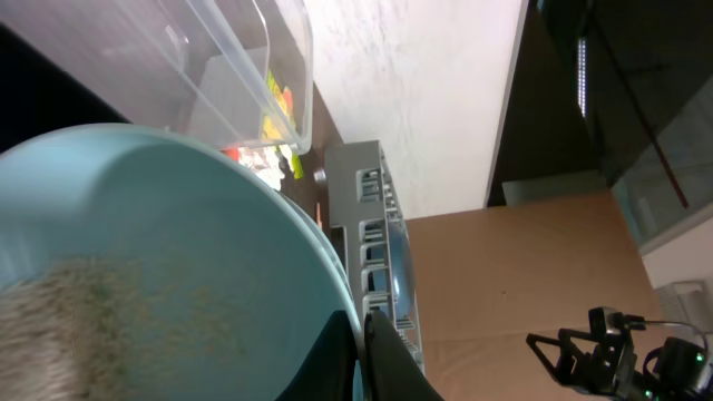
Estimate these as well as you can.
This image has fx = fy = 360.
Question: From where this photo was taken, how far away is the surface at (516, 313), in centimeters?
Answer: 109.4

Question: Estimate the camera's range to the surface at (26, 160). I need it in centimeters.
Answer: 9.8

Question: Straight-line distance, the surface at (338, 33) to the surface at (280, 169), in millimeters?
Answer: 320

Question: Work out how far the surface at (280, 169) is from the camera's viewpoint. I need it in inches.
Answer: 14.2

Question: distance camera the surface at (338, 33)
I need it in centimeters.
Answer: 57.3

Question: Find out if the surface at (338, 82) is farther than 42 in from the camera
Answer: Nope

